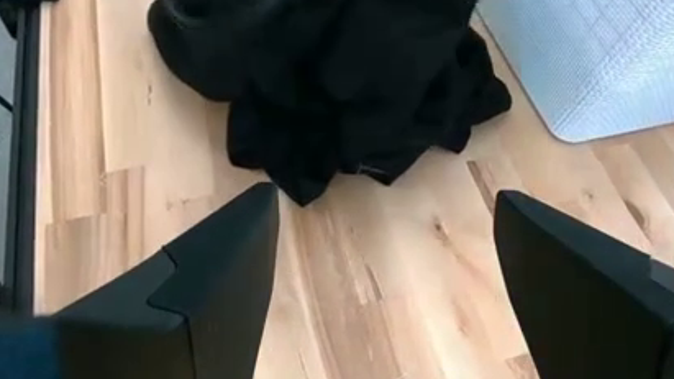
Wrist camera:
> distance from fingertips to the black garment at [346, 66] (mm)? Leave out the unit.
290
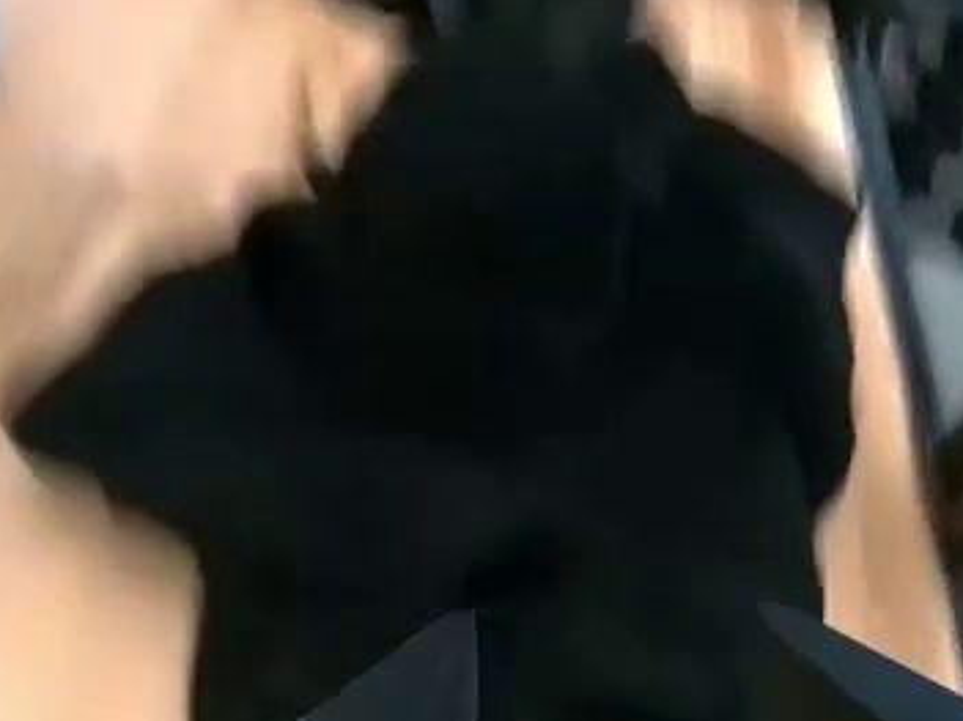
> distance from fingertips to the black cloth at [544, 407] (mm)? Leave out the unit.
203
